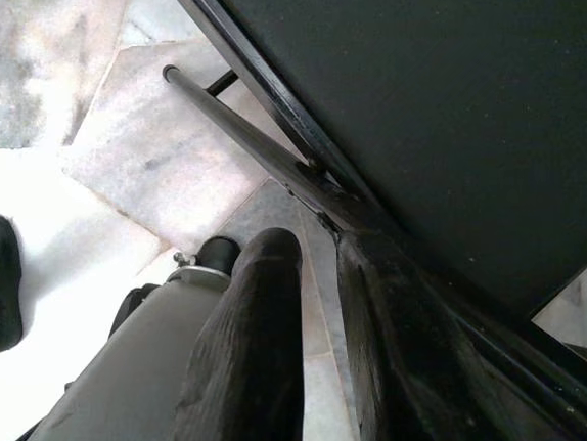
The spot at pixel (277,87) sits 0.240m from the camera.
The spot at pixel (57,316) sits 0.633m from the camera.
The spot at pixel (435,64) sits 0.234m from the camera.
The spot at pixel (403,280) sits 0.072m from the camera.
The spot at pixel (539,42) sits 0.240m from the camera.
